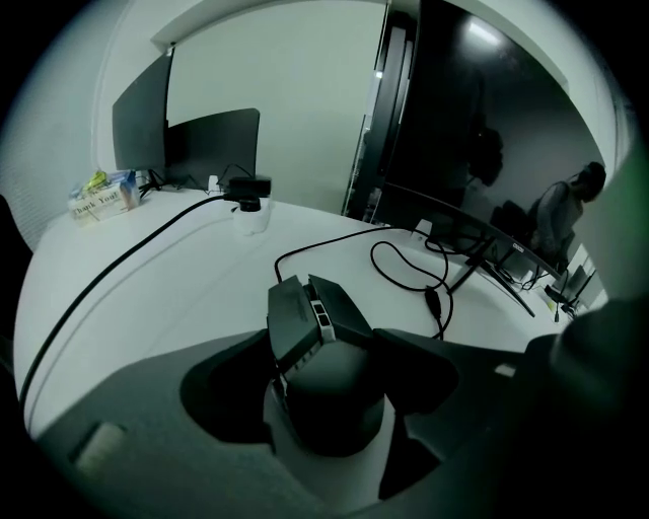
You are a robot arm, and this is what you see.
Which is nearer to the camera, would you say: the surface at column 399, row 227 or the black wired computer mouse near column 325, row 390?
The black wired computer mouse near column 325, row 390.
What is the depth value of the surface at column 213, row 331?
3.9 in.
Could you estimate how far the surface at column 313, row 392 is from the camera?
2.7 in.
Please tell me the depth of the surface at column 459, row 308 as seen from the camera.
6.7 in.
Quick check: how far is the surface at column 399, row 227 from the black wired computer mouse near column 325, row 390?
15.6 in.
